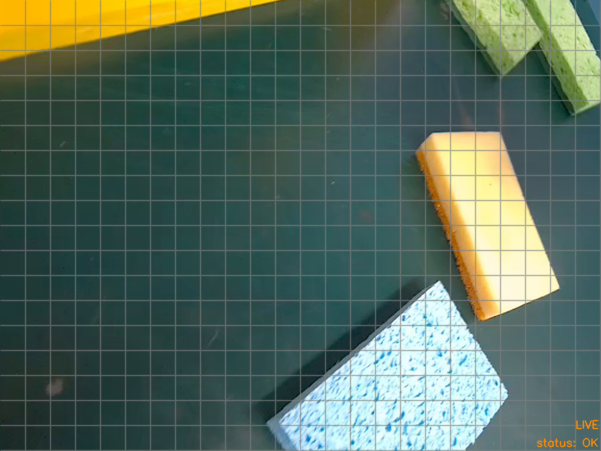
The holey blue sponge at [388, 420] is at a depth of 18.1cm.
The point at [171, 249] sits 19.5cm from the camera.
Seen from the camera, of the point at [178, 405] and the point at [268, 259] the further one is the point at [268, 259].
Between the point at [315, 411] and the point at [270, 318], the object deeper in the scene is the point at [270, 318].
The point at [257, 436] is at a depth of 17.5cm.
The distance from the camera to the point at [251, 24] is 26.3cm.
